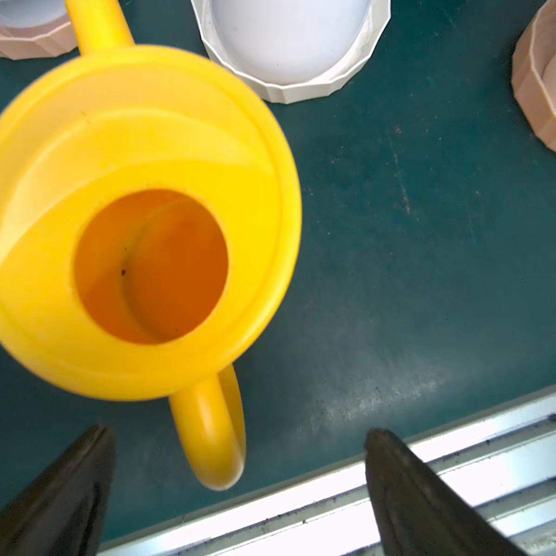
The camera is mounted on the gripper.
> What's the spacing between the jaw tips and the yellow watering can located at 110,143?
Approximately 9.3cm.
